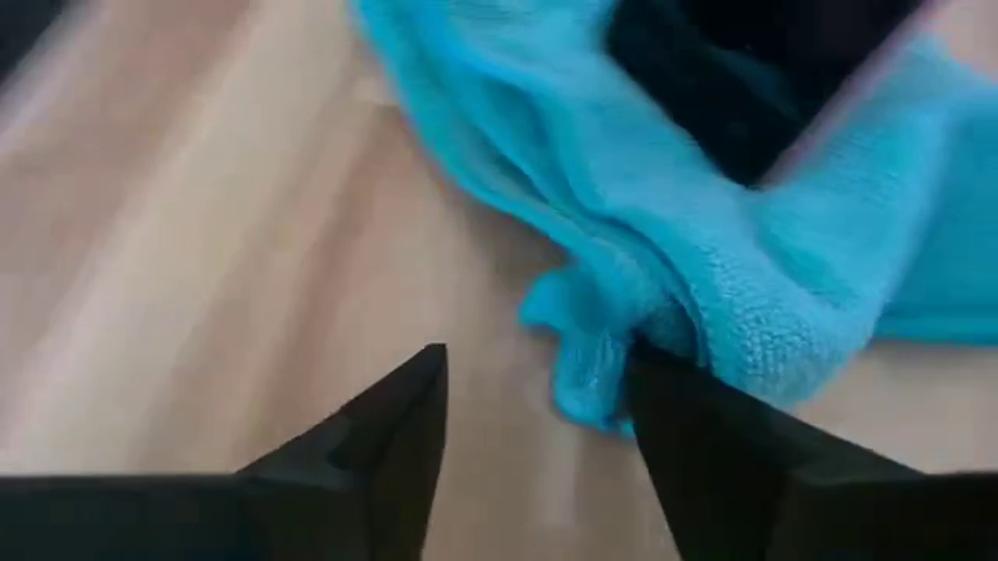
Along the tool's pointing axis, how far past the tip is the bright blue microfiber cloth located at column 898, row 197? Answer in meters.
0.016 m
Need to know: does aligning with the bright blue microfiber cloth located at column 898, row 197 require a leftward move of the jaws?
No
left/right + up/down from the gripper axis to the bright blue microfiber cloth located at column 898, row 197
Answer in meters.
Right by 0.079 m, then up by 0.034 m
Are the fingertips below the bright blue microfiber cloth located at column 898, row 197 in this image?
Yes
